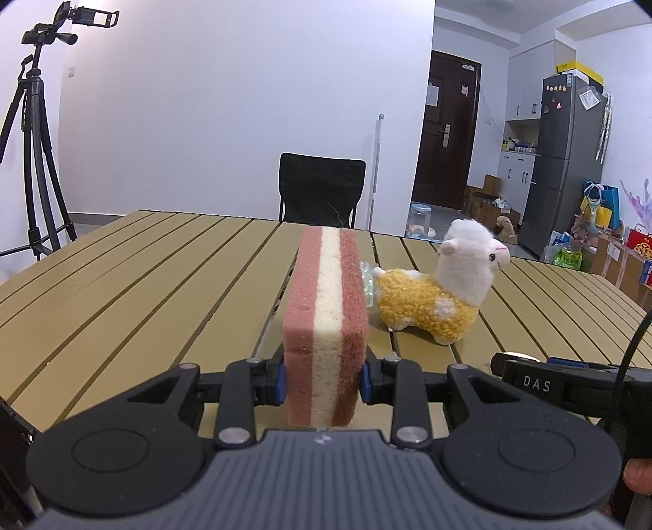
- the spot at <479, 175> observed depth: 3.65 metres.
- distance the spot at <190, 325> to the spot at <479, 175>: 4.30 metres.
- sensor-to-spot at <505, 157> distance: 3.36 metres.
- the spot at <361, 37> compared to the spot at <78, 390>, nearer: The spot at <78, 390>.
